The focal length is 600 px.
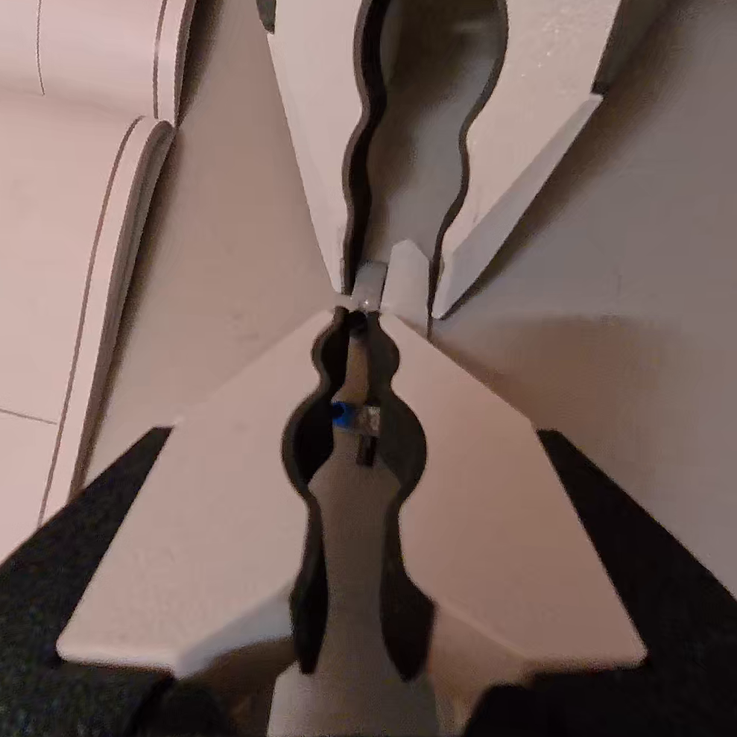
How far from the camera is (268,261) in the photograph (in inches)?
6.78

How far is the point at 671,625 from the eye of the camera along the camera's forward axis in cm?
6.8

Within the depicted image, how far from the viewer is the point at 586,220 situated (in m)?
0.17

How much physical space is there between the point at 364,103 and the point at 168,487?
0.09 m

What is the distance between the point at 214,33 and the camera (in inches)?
7.18

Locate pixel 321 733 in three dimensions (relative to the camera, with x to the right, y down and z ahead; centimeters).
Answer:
(-1.3, 9.4, 15.3)

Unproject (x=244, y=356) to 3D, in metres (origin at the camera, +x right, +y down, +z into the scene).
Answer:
(-0.036, -0.003, 0.168)

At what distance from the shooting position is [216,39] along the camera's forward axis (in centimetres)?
18.2

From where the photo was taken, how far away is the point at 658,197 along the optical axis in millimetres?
176

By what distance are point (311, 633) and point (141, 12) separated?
0.562 ft

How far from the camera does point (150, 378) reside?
16.7cm

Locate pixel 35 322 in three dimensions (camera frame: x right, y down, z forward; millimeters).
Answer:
(-90, -12, 158)

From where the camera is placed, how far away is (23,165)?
0.521 feet

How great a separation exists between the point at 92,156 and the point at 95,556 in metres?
0.12

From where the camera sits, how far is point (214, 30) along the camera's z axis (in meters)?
0.18
